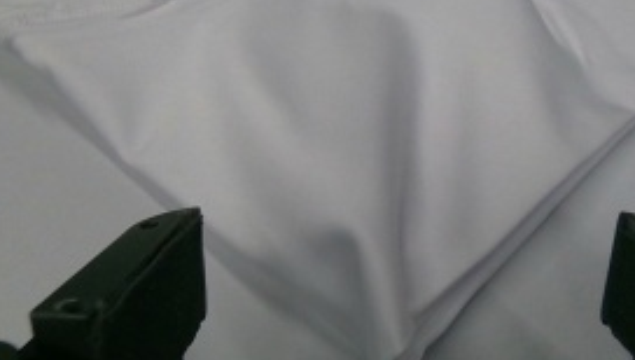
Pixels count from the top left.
From the camera, how far is pixel <526, 288>? Round it.
Measured from the camera, pixel <526, 288> is 0.12 meters away.
what depth is pixel <47, 270> at
Round it.
Pixel <47, 270> sits 0.14 meters from the camera.
how far away is pixel <115, 104> from the camera in this shot
Round it.
From the viewpoint of this photo, pixel <115, 104> is 0.17 meters away.
Pixel <115, 104> is how far from pixel <419, 295>? Round it.
The Euclidean distance from pixel <419, 295> to pixel <115, 104> measures 0.12 meters.
